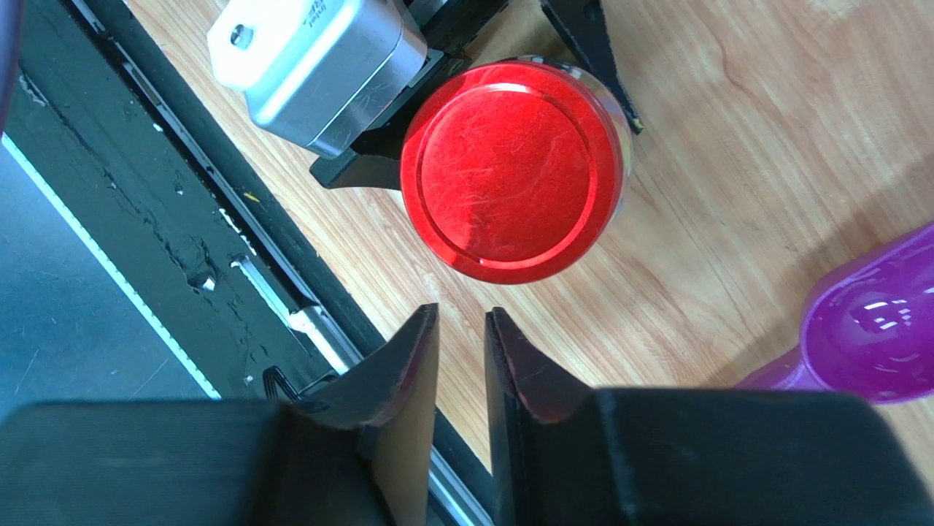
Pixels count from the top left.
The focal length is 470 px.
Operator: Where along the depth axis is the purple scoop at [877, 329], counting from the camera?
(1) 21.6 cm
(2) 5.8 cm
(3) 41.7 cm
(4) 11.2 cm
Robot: 1
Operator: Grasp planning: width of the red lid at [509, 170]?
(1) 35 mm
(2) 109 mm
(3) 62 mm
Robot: 3
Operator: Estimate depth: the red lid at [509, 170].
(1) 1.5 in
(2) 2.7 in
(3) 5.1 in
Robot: 3
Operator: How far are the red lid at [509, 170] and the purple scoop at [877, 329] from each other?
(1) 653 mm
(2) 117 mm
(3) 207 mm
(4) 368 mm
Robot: 3
